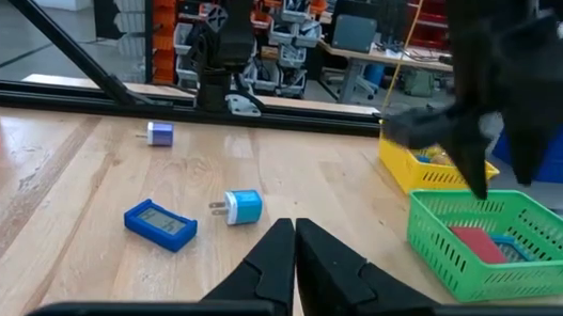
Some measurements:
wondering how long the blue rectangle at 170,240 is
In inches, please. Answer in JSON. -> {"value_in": 2.6}
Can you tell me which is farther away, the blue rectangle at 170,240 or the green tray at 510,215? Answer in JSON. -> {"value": "green tray"}
